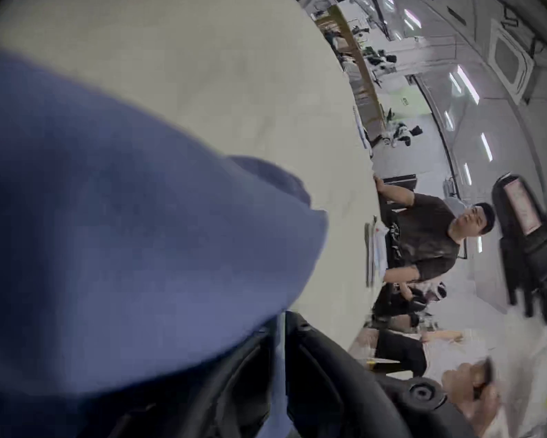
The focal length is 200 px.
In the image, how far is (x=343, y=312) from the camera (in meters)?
0.263

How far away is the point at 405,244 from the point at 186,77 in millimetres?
1217

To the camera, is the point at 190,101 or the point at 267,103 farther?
the point at 267,103

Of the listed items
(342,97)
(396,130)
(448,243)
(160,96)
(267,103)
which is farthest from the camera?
(396,130)

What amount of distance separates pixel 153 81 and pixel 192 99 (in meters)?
0.025

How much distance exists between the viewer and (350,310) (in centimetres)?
29.6

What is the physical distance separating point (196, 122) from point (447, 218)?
1.379m

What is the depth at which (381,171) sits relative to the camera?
4424mm

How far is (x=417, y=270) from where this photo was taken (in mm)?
933

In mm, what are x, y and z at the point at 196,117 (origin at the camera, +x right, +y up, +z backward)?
(-42, 56, -94)

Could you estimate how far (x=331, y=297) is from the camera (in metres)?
0.225

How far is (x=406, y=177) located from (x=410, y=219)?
4.474m

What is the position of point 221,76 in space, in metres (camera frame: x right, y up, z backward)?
(-0.036, 0.097, -0.108)

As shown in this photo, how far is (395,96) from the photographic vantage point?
3.705 meters

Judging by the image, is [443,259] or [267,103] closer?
[267,103]

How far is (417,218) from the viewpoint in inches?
37.99

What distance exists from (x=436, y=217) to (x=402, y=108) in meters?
4.430

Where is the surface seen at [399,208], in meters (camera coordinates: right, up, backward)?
(0.787, 0.070, -1.064)

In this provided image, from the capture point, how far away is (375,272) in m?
0.492

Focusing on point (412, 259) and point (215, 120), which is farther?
point (412, 259)

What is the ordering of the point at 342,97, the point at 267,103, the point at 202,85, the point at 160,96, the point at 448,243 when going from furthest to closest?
1. the point at 448,243
2. the point at 342,97
3. the point at 267,103
4. the point at 202,85
5. the point at 160,96

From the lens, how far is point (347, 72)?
3.251 m

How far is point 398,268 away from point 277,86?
1.169 metres
